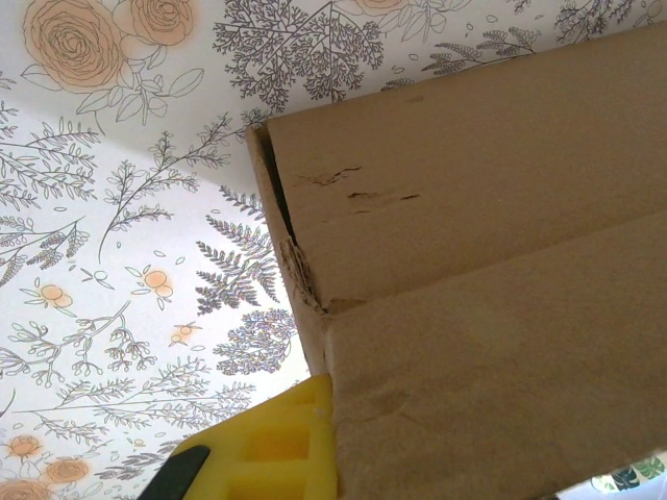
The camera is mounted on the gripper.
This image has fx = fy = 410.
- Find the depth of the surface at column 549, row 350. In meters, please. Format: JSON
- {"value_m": 0.074}
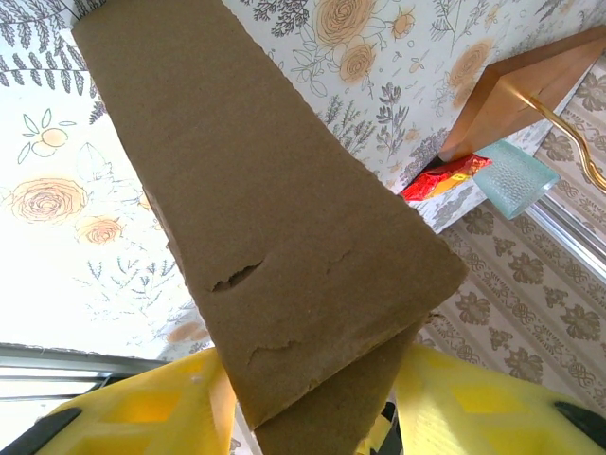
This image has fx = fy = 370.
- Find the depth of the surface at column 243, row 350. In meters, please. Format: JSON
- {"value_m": 0.080}
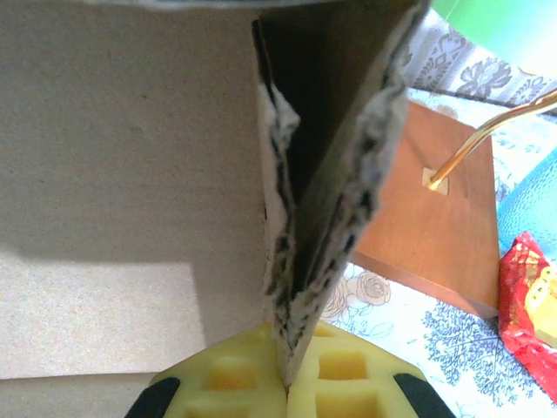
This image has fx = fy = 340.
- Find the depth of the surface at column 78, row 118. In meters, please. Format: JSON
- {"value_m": 0.086}
